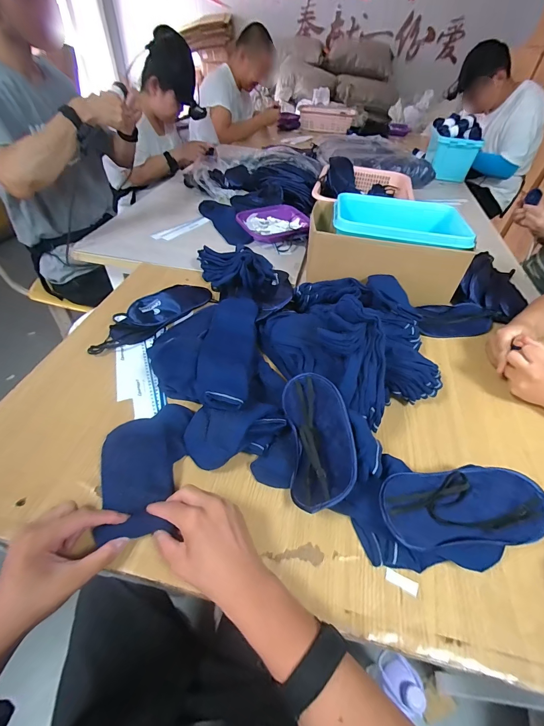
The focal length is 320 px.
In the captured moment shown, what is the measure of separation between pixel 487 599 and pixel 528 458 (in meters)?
0.220

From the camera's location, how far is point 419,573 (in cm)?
35.4

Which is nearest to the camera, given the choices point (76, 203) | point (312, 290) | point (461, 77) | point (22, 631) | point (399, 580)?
point (22, 631)

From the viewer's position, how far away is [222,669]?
432 millimetres

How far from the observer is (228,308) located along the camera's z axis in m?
0.629

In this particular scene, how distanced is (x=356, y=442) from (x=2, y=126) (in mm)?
1062

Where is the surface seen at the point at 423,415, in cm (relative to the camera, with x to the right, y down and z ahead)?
(24.6, 8.6, 51.3)

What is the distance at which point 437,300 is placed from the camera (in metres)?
0.695

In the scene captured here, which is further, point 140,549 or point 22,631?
point 140,549

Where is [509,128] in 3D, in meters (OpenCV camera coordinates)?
(1.188, -1.172, 1.577)

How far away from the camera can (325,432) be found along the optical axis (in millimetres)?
419

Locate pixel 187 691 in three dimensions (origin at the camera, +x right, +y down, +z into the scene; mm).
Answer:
(-111, 429, 413)

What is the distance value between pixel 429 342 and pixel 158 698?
703mm

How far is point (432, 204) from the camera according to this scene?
2.365ft

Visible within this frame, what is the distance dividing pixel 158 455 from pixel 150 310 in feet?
1.092

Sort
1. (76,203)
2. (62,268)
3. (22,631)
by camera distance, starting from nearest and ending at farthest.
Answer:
(22,631) → (76,203) → (62,268)

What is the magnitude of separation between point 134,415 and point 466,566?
0.461 meters

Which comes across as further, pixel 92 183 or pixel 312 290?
pixel 92 183

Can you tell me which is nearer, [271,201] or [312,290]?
[312,290]

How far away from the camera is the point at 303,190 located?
3.352ft

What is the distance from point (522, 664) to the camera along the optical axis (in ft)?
1.018

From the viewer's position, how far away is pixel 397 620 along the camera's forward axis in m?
0.326

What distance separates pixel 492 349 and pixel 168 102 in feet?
4.779
